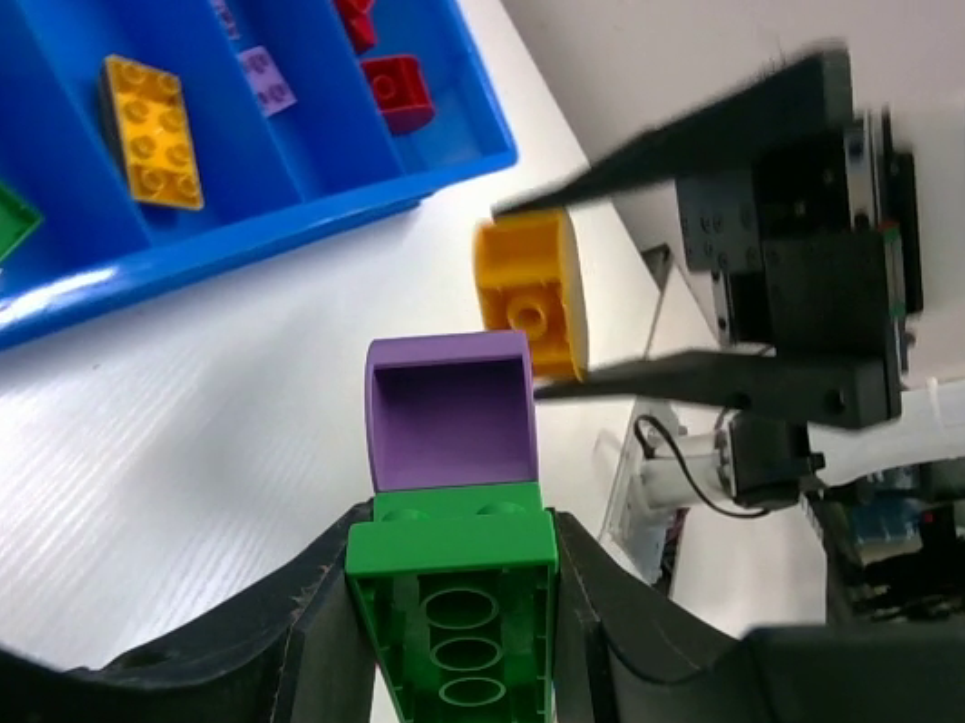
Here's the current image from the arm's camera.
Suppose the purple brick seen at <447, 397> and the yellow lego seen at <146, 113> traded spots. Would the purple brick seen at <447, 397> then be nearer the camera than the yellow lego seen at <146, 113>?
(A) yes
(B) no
(B)

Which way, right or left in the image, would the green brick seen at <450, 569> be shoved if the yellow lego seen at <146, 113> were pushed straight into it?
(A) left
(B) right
(B)

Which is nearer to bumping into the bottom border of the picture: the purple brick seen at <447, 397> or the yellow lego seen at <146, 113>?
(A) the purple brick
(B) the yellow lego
(A)

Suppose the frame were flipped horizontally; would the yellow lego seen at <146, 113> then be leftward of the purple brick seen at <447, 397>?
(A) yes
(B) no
(B)

